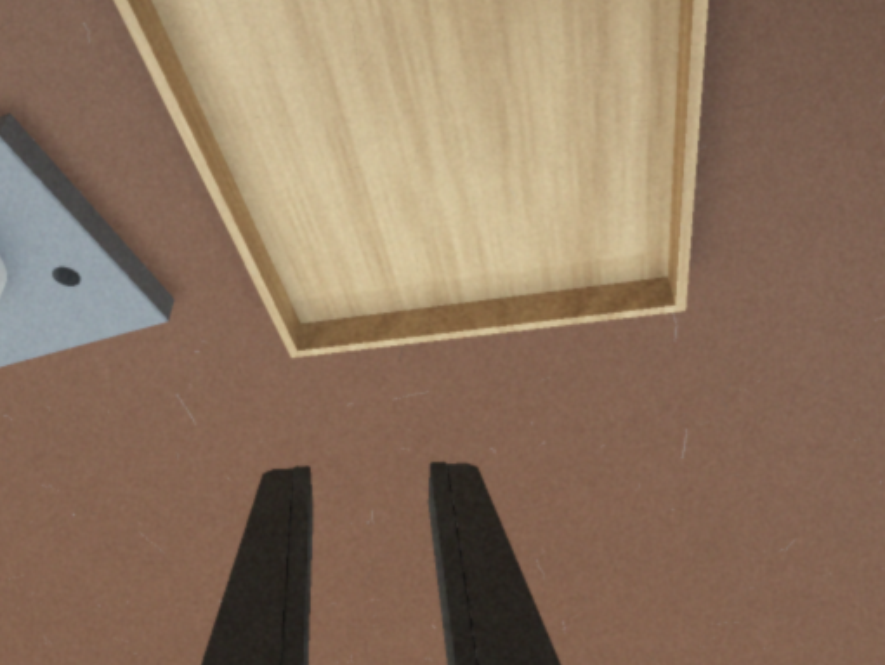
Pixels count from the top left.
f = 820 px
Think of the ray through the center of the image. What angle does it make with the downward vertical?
50°.
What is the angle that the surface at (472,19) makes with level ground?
0°.
